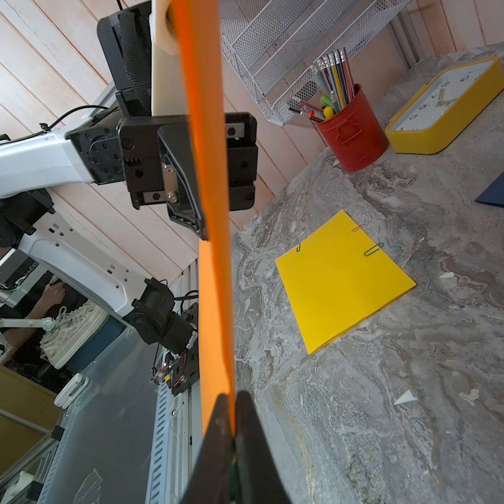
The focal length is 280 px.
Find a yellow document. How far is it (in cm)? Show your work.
Pixel: (342, 279)
Endpoints: (291, 306), (380, 246)
Apparent size = sqrt((380 - 291)^2 + (306 - 246)^2) = 107 px
Physical size ≈ 15.1 cm
Depth = focal length * physical size / apparent size = 280 * 15.1 / 107 = 39.5 cm
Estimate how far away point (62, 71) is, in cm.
62.3
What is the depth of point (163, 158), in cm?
19.5
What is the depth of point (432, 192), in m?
0.390
